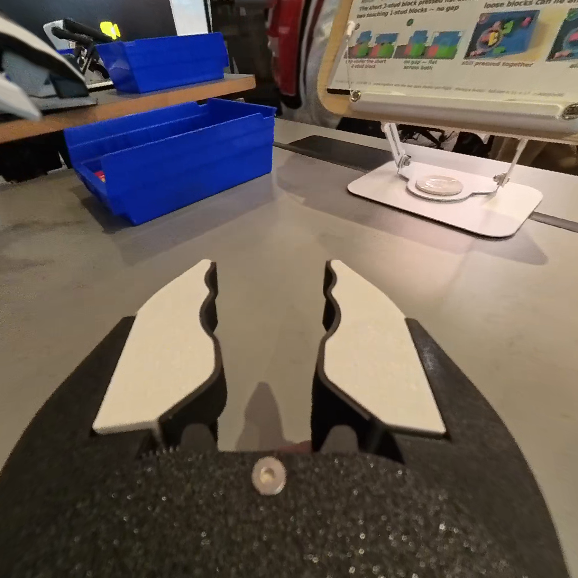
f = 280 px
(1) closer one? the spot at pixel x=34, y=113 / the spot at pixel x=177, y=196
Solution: The spot at pixel x=34, y=113.
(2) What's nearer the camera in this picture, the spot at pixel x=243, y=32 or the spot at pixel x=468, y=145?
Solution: The spot at pixel x=243, y=32.
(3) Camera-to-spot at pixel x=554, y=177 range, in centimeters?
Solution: 44.4 centimetres.
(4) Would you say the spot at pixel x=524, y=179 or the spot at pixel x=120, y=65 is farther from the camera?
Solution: The spot at pixel x=120, y=65.
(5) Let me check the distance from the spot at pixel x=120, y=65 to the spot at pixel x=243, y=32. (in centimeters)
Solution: 121.7 centimetres.
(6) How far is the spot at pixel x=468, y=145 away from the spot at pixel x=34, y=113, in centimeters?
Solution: 228.0 centimetres.
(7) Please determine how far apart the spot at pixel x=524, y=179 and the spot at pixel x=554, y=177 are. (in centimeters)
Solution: 4.1 centimetres.
